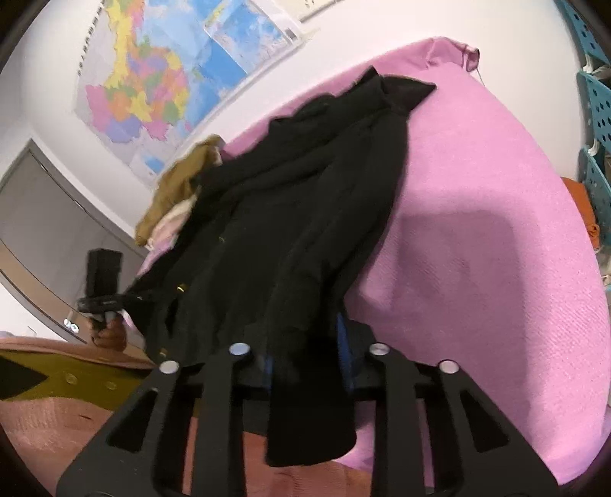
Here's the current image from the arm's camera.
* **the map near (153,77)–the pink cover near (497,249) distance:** 78.8cm
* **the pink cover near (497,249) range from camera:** 8.7cm
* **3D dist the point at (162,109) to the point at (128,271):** 130.7cm
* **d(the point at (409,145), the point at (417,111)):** 6.7cm
